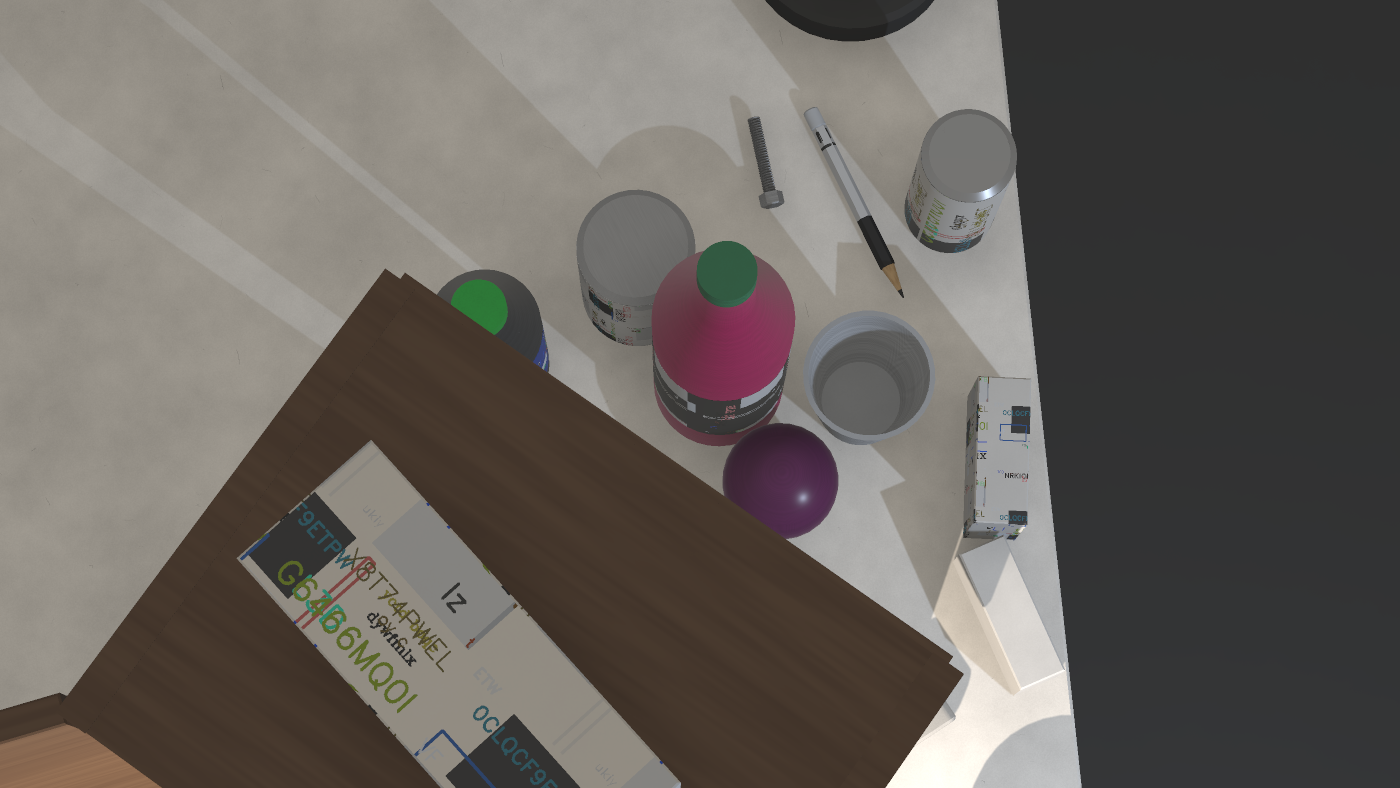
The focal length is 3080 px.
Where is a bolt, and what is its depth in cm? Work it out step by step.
Location: (764, 167)
Endpoints: (753, 117), (773, 207)
Apparent span = √((773 - 753)² + (207 - 117)²) = 92 px
True span ≈ 5.7 cm
Distance from the camera = focal length × true span / apparent span = 3080 × 5.7 / 92 = 190.8 cm
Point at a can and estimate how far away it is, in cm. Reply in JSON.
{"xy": [629, 260], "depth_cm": 169.9}
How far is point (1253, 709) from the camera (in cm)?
256.9
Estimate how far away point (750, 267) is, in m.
1.52
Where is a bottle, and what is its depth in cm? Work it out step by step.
Location: (721, 343)
Endpoints: (652, 343), (791, 343)
Apparent span = 791 - 652 = 139 px
True span ≈ 7.3 cm
Distance from the camera = focal length × true span / apparent span = 3080 × 7.3 / 139 = 161.8 cm
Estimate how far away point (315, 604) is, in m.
1.08
